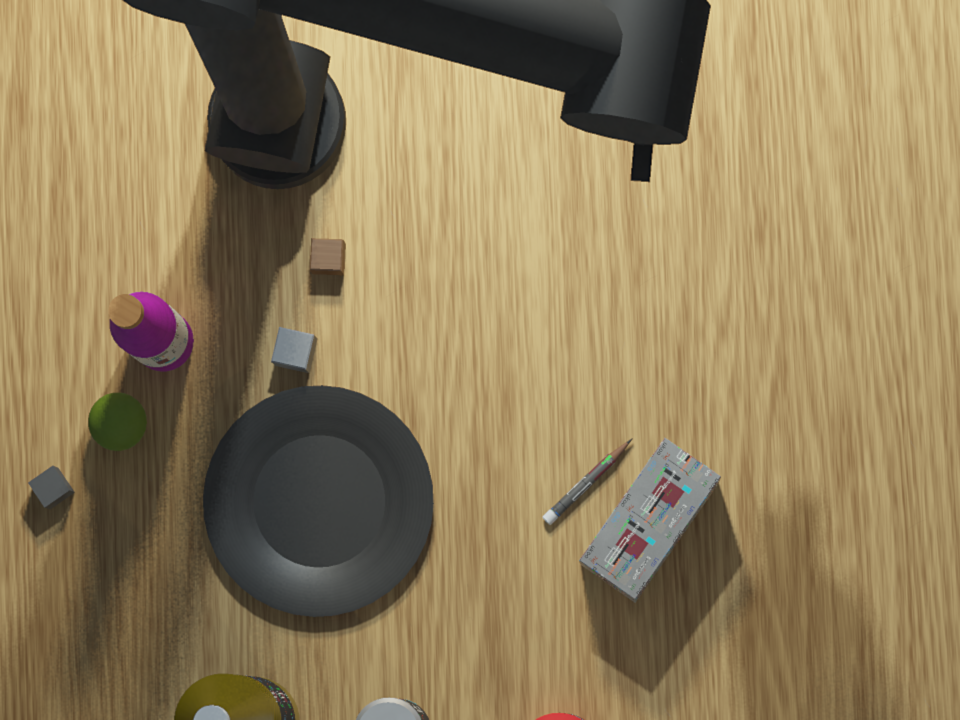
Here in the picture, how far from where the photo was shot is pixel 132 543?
3.020 meters

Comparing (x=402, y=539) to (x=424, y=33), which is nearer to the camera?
(x=424, y=33)

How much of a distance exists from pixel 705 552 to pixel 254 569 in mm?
436

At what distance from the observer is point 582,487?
2.993 meters

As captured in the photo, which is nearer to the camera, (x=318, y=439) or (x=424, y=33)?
(x=424, y=33)

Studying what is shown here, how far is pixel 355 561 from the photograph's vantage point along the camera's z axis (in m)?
3.001

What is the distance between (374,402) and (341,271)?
13.1 cm

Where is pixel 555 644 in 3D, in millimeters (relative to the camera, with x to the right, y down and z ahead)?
(73, 274, 2988)

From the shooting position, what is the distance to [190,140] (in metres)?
3.063

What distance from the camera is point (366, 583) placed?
2.992m

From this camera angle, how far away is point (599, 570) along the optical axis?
2914mm

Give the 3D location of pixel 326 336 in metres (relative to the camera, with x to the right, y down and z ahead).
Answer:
(-0.150, -0.023, 3.033)

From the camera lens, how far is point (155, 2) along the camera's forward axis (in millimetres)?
2305

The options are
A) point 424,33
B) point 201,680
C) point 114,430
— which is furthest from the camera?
point 114,430

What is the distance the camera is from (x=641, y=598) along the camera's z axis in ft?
9.806

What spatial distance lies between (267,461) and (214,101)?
0.354 metres

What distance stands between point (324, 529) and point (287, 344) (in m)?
0.183

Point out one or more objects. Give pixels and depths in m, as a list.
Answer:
- bottle [150,330]: 2.869 m
- box [650,520]: 2.917 m
